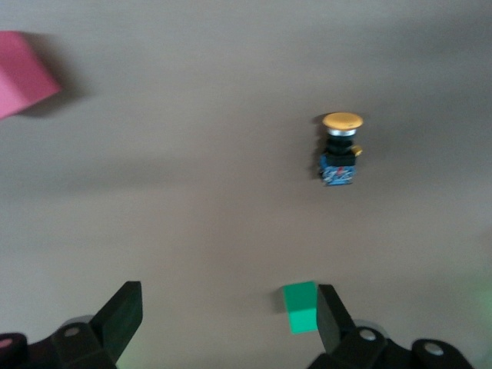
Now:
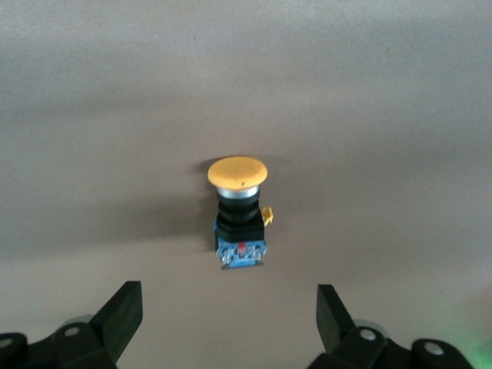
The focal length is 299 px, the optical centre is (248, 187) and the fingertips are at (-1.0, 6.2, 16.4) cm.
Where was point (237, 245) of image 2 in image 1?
[337, 169]
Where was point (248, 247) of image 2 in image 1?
[344, 170]
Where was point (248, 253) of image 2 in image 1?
[344, 175]
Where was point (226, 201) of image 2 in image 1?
[334, 138]
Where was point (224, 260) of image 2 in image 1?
[327, 180]
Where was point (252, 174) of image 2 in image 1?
[354, 121]
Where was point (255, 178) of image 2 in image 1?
[356, 123]
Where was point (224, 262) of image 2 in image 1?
[327, 181]
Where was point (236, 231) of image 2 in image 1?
[338, 158]
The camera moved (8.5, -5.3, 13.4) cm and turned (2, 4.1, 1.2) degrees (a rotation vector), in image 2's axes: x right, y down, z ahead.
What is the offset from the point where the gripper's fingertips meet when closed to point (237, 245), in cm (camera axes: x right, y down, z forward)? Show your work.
In image 1: (337, 169)
Lens distortion: small
With the camera's turn undone = (337, 169) rotated by (-2, -4.1, -1.2) degrees = (314, 178)
Shift in x = 314 - 237 = 77 px
Pixels from centre = 314 - 248 = 66 px
Depth = (focal length * move right - pixels from centre * move ahead) / shift = (299 * 8.5 - 66 * 13.4) / 77 = (2541.5 - 884.4) / 77 = 1657.1 / 77 = 21.5 cm
Right of the camera = (x - centre x) * depth / focal length = (237 - 248) * 21.5 / 299 = -0.8 cm
Down from the camera = (y - centre y) * depth / focal length = (245 - 187) * 21.5 / 299 = 4.2 cm
From the fingertips = (right, down, depth) - fingertips = (-0.8, 4.2, 21.5) - (-1.0, 6.2, 16.4) = (0.2, -2.0, 5.1) cm
Between the fingers? no
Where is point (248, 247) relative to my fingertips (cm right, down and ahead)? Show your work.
In image 1: (344, 170)
Lens distortion: small
With the camera's turn undone = (344, 170) rotated by (-2, -4.1, -1.2) degrees = (321, 179)
Shift in x = 321 - 248 = 73 px
Pixels from centre = 321 - 248 = 73 px
Depth = (focal length * move right - pixels from centre * move ahead) / shift = (299 * 8.5 - 73 * 13.4) / 73 = (2541.5 - 978.2) / 73 = 1563.3 / 73 = 21.4 cm
Right of the camera = (x - centre x) * depth / focal length = (248 - 248) * 21.4 / 299 = 0.0 cm
Down from the camera = (y - centre y) * depth / focal length = (247 - 187) * 21.4 / 299 = 4.3 cm
From the fingertips = (right, down, depth) - fingertips = (0.0, 4.3, 21.4) - (-1.0, 6.2, 16.4) = (1.0, -1.9, 5.0) cm
Between the fingers? no
